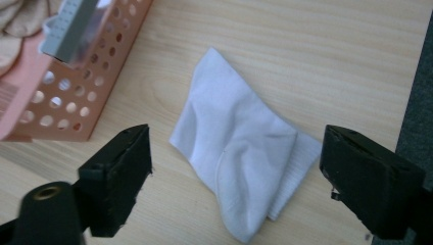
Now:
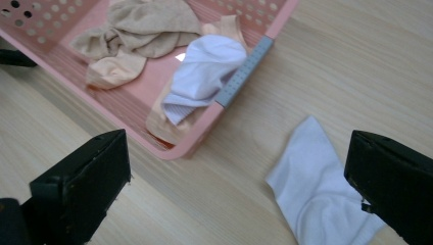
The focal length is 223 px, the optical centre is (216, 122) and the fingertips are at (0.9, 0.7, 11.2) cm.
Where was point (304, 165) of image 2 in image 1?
[212, 109]
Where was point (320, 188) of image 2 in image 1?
[235, 133]
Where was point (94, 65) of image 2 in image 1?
out of view
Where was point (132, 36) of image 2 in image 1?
out of view
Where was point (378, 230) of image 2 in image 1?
[313, 162]
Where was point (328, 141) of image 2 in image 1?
[234, 71]
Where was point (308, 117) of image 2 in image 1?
[208, 50]
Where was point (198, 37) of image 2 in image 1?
out of view
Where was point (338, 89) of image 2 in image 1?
[244, 8]
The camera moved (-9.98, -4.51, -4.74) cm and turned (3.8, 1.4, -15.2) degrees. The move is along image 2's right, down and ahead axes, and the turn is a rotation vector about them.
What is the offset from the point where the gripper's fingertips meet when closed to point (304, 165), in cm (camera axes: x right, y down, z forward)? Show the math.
Match in image 1: (212, 109)
Lens distortion: small
Without the rotation = (212, 109) rotated by (-3.8, -1.4, 15.2) degrees = (208, 122)
Disparity in x = 208 - 304 = -96 px
Pixels from centre = 208 - 216 = -8 px
Depth = (focal length * move right - pixels from centre * move ahead) / disparity = (223 * (-9.98) - (-8) * (-4.74)) / (-96) = (-2225.54 - 37.92) / (-96) = -2263.46 / (-96) = 23.6 cm
Right of the camera ~ 9.5 cm
Down from the camera ~ 4.7 cm
Offset = (right, down, depth) - fingertips = (9.5, 4.7, 23.6) - (0.9, 0.7, 11.2) = (8.6, 4.0, 12.4) cm
Between the fingers? no
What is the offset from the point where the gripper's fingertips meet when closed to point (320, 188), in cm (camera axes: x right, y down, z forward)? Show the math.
Match in image 1: (235, 133)
Lens distortion: small
Without the rotation = (235, 133) rotated by (-3.8, -1.4, 15.2) degrees = (224, 152)
Disparity in x = 224 - 320 = -96 px
Pixels from centre = 224 - 216 = 8 px
Depth = (focal length * move right - pixels from centre * move ahead) / disparity = (223 * (-9.98) - 8 * (-4.74)) / (-96) = (-2225.54 - (-37.92)) / (-96) = -2187.62 / (-96) = 22.8 cm
Right of the camera = (x - centre x) * depth / focal length = (320 - 216) * 22.8 / 223 = 10.6 cm
Down from the camera = (y - centre y) * depth / focal length = (188 - 122) * 22.8 / 223 = 6.7 cm
Offset = (right, down, depth) - fingertips = (10.6, 6.7, 22.8) - (0.9, 0.7, 11.2) = (9.7, 6.0, 11.6) cm
Between the fingers? no
